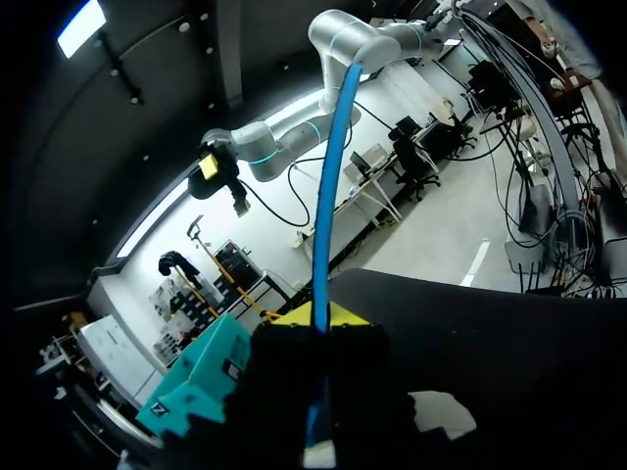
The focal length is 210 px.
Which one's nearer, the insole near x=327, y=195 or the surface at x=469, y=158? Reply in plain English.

The insole near x=327, y=195 and the surface at x=469, y=158 differ in depth, and the closer of them is the insole near x=327, y=195.

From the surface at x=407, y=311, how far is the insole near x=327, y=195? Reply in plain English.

Straight-line distance, the surface at x=407, y=311 to the insole near x=327, y=195: 0.3 m.

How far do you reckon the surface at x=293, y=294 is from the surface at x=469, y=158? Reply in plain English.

Straight-line distance, the surface at x=293, y=294 to the surface at x=469, y=158: 3.6 m.

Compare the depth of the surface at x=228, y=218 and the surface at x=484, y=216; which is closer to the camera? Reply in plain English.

Looking at the surface at x=228, y=218 and the surface at x=484, y=216, what sits nearer the lens is the surface at x=484, y=216.

